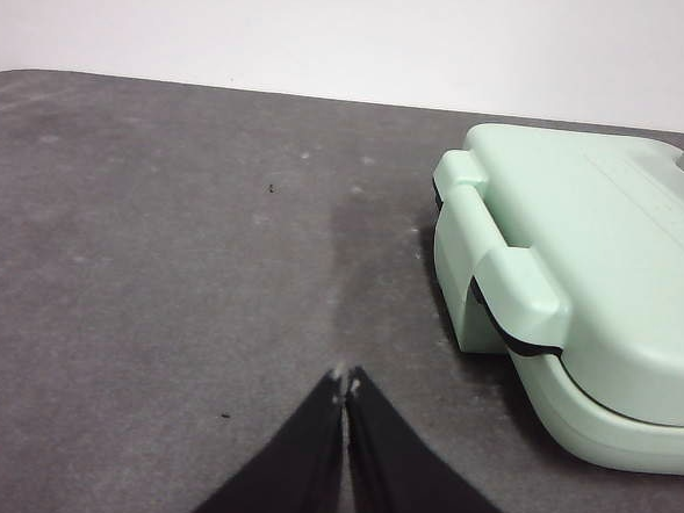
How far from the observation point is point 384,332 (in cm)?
31.5

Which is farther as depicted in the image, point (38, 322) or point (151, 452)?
point (38, 322)

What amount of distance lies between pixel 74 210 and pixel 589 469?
1.209ft

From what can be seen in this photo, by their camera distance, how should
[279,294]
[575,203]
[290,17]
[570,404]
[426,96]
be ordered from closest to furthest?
1. [570,404]
2. [575,203]
3. [279,294]
4. [290,17]
5. [426,96]

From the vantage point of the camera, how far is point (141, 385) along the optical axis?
0.262m

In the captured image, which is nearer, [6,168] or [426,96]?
[6,168]

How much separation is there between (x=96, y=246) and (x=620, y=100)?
679 mm

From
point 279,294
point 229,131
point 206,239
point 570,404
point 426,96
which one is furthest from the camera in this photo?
point 426,96

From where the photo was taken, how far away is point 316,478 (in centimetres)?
8.0

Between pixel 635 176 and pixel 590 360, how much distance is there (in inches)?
6.91

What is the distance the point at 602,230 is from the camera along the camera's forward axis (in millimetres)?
263

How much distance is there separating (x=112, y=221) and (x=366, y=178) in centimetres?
22.6

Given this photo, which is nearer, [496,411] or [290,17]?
[496,411]

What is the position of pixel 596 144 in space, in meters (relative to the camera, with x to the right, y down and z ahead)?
(0.180, -0.079, 0.374)

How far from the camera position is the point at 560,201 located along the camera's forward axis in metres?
0.287

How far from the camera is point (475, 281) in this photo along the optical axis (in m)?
0.267

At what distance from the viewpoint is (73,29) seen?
0.637 meters

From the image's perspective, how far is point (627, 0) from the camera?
0.646 m

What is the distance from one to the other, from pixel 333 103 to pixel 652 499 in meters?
0.560

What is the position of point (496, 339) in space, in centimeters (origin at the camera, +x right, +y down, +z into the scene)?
(8.6, 4.6, 29.2)

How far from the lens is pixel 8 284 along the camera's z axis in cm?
31.5

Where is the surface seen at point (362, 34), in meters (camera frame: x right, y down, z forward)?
(0.026, -0.275, 0.656)

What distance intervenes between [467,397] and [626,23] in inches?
23.78
